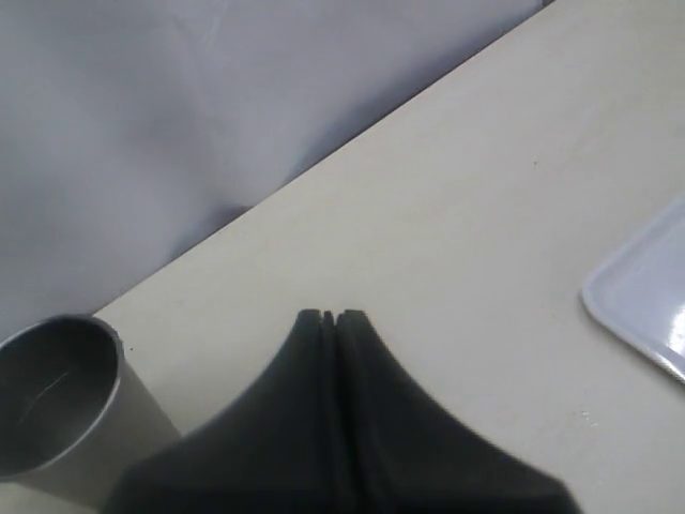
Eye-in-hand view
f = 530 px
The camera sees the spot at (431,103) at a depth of 57.3 cm.
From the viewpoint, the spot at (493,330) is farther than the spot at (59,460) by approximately 13.5 cm.
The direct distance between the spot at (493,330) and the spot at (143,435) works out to 24.0 cm.
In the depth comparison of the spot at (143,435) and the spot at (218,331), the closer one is the spot at (143,435).
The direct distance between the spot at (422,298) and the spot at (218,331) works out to 16.7 cm.
